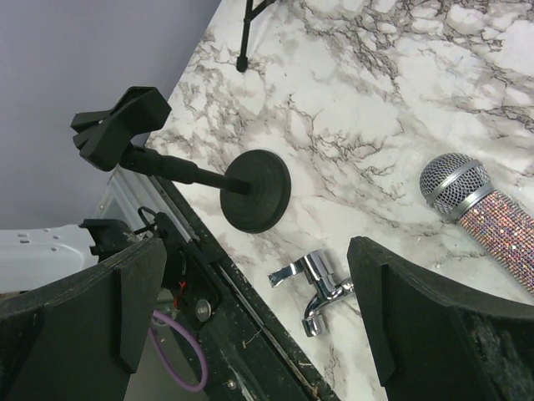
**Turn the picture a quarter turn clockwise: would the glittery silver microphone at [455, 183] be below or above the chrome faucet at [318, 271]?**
below

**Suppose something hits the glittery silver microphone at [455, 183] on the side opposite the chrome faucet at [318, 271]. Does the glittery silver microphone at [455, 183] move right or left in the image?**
left

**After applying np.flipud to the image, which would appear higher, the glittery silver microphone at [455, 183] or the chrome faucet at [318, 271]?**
the chrome faucet

